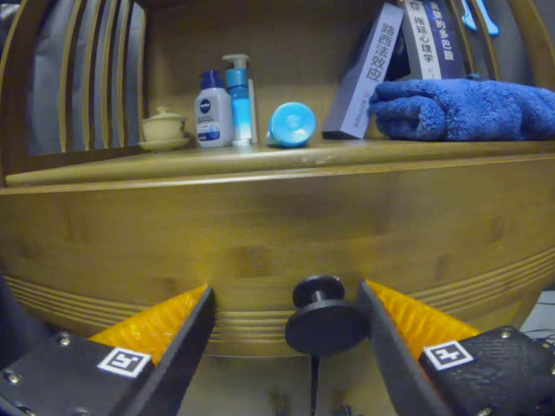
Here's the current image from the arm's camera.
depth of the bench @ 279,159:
151 millimeters
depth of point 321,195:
146 millimeters
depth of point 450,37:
278 millimeters
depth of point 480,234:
156 millimeters
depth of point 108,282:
160 millimeters
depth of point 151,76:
451 millimeters
